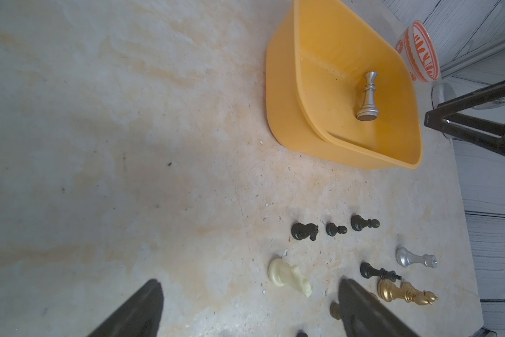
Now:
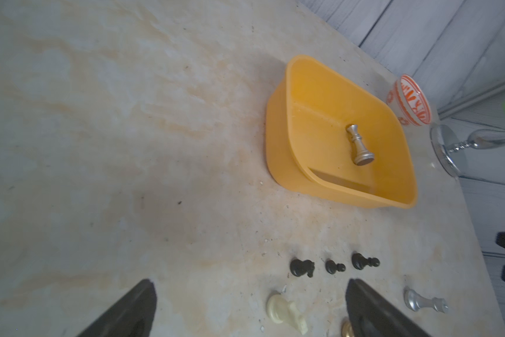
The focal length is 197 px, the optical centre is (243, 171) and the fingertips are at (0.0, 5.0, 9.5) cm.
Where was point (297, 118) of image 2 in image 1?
[305, 65]
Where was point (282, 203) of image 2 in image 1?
[283, 164]
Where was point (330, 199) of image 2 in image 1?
[333, 160]
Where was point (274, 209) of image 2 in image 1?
[275, 171]
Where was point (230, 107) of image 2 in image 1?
[223, 50]
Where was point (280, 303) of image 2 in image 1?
[283, 267]
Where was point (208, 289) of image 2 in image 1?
[207, 257]
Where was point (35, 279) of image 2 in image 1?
[1, 255]
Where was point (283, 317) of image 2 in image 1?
[285, 281]
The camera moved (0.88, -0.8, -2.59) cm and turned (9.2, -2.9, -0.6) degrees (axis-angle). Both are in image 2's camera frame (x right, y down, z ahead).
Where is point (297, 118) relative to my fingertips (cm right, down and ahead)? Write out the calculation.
Same point in image 1: (305, 65)
Lens distortion: small, but non-square pixels can throw off triangulation
Estimated depth: about 30.4 cm
Right of the camera: about 8.3 cm
Down from the camera: about -7.7 cm
Offset = (right, down, depth) - fingertips = (8.3, -7.7, 30.4) - (0.0, 5.0, 9.5) = (8.3, -12.7, 20.9) cm
Between the fingers? no
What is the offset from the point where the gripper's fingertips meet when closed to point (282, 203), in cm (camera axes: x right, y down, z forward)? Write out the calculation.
Same point in image 1: (283, 164)
Lens distortion: small
Corrected for the turn = (283, 164) rotated by (-9.2, 2.9, 0.6) degrees = (294, 196)
Disparity in x = 294 - 282 = 12 px
Pixels from centre = 294 - 243 = 51 px
Depth = (focal length * move right - pixels from centre * move ahead) / disparity = (197 * 0.88 - 51 * (-2.59)) / 12 = (173.36 - (-132.09)) / 12 = 305.45 / 12 = 25.5 cm
Right of the camera: about 5.0 cm
Down from the camera: about 3.8 cm
Offset = (right, down, depth) - fingertips = (5.0, 3.8, 25.5) - (0.0, 5.0, 9.5) = (5.0, -1.2, 16.0) cm
Between the fingers? no
